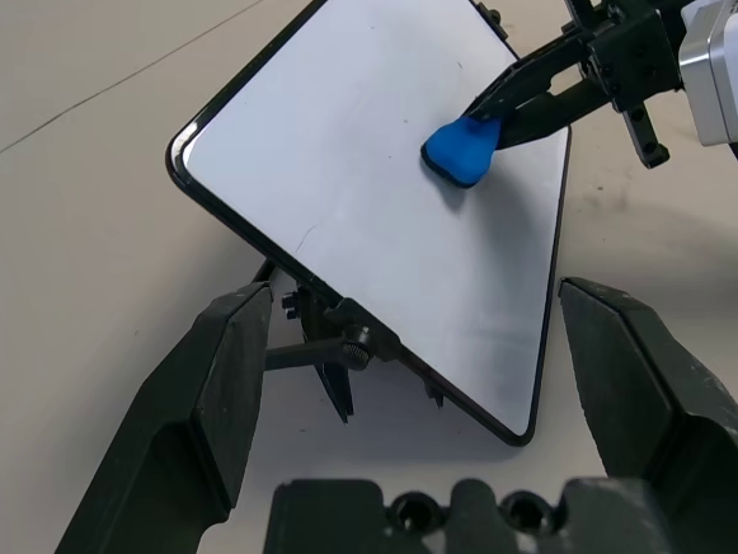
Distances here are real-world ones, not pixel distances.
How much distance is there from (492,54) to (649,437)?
1.147ft

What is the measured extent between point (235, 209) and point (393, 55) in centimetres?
15.6

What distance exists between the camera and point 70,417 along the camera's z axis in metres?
0.24

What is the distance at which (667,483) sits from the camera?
3.04 inches

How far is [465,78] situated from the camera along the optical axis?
0.33m

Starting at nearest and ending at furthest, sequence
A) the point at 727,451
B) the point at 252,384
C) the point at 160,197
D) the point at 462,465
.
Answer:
the point at 727,451 < the point at 252,384 < the point at 462,465 < the point at 160,197

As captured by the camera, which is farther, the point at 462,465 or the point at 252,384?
the point at 462,465

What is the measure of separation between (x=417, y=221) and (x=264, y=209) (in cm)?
8.6

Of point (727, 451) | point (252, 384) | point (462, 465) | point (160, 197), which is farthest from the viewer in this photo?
point (160, 197)

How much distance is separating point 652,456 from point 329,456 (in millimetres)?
177

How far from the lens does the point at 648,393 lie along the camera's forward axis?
7.8 centimetres

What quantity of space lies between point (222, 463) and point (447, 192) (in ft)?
0.70

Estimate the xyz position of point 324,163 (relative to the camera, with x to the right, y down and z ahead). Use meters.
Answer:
(-0.019, -0.049, 0.215)

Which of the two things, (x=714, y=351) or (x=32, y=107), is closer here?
(x=714, y=351)

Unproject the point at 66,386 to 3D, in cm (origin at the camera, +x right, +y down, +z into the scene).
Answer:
(-14.8, 5.4, 24.8)

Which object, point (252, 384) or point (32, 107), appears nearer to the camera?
point (252, 384)

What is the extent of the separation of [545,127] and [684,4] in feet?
0.27

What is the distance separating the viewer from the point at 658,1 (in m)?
0.23

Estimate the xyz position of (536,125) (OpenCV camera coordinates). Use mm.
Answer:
(96, -87, 284)

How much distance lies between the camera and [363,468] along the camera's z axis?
0.753 feet

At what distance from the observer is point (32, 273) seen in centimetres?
29.2

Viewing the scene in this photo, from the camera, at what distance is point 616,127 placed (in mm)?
422

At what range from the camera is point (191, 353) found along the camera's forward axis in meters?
0.09
